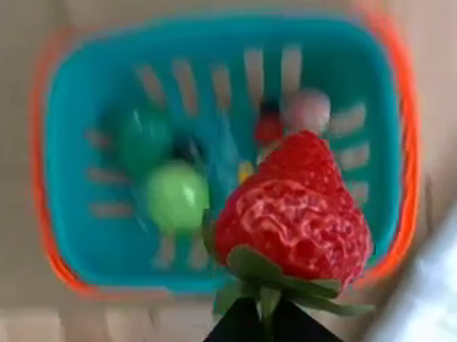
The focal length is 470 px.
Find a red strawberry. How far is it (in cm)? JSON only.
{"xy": [292, 215], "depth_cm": 10.2}
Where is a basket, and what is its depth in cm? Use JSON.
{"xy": [202, 64], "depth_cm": 33.3}
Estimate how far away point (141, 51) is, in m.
0.302
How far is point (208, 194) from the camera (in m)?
0.367
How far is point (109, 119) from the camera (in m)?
0.362
